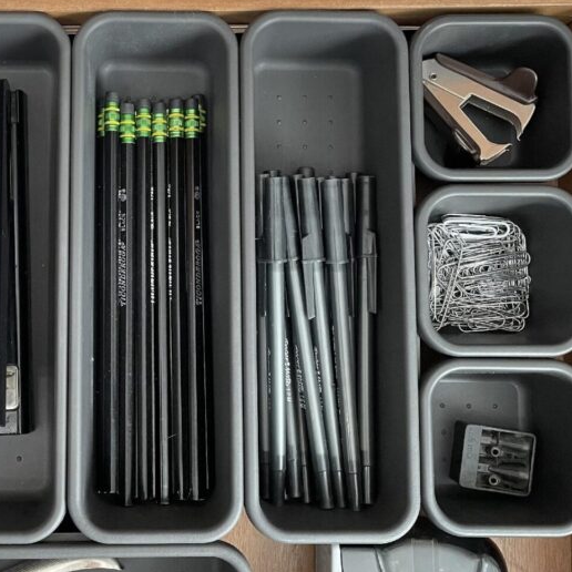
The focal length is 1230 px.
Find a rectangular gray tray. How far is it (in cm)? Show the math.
Location: (336, 131)
Edges: (323, 12), (358, 539)
Size in pixels = sqrt((358 - 323)**2 + (539 - 12)**2) = 528 px
True size ~ 23.7 cm
Depth = focal length * true size / size in pixels = 1230 * 23.7 / 528 = 55.2 cm
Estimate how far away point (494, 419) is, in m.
0.575
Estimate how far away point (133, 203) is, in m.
0.555
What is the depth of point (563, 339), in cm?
53.4
